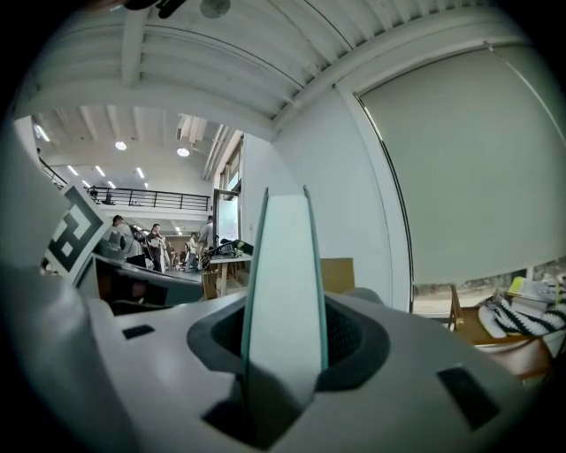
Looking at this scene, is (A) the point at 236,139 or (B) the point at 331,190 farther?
(A) the point at 236,139

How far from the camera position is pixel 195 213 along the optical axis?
5.988 meters

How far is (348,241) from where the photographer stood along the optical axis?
3.091ft

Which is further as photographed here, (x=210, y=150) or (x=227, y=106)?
(x=210, y=150)

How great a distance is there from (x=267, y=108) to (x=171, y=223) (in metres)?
6.813

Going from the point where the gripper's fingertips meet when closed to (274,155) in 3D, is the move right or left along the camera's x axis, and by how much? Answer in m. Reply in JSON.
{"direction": "left", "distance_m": 0.166}

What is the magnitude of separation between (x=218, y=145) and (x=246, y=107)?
4.338 meters

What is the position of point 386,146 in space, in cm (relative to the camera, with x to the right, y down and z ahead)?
(83.7, -66.2, 86.1)

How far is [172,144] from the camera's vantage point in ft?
14.620

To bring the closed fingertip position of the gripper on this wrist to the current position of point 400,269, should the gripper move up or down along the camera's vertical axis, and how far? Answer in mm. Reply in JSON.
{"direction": "down", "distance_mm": 220}

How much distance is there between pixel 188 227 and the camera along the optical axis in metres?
5.907

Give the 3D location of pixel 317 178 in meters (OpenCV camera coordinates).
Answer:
(0.298, -0.443, 1.195)

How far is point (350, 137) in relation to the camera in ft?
3.062

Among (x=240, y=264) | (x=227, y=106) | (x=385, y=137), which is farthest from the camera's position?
(x=240, y=264)

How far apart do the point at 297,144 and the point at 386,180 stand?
3.622 ft

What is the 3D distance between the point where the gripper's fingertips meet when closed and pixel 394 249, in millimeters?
902

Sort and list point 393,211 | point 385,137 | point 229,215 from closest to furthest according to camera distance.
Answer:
point 393,211, point 385,137, point 229,215

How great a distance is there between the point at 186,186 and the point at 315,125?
714.9cm

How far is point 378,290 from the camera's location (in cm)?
73.1

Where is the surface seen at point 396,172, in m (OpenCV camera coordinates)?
(0.859, -0.414, 0.817)

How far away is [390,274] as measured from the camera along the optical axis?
687 millimetres

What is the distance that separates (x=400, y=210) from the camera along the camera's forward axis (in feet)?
2.225

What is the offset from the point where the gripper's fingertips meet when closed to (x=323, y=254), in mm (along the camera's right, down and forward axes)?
(324, 199, 996)

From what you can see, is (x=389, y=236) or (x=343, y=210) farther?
(x=343, y=210)

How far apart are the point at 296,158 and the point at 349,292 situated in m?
1.424

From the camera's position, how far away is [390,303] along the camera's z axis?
2.143 ft

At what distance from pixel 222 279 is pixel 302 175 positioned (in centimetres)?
133.7
